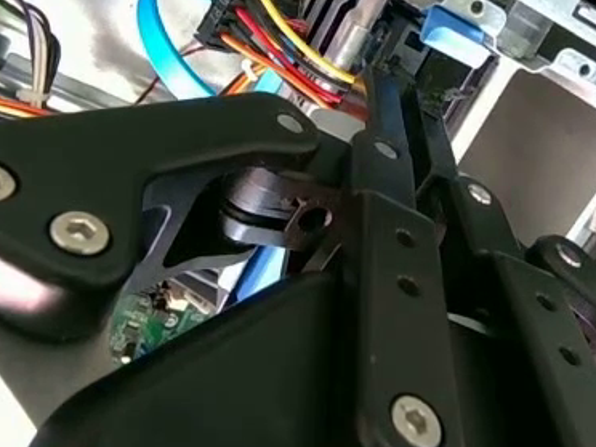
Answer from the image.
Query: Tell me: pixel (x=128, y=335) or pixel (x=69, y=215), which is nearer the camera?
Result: Pixel (x=69, y=215).
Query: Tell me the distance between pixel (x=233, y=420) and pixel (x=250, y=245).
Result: 2.2 inches.
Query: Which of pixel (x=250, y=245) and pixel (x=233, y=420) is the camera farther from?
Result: Pixel (x=250, y=245).
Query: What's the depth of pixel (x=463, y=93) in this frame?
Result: 6.6 inches.
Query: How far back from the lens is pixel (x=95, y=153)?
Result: 3.4 inches.
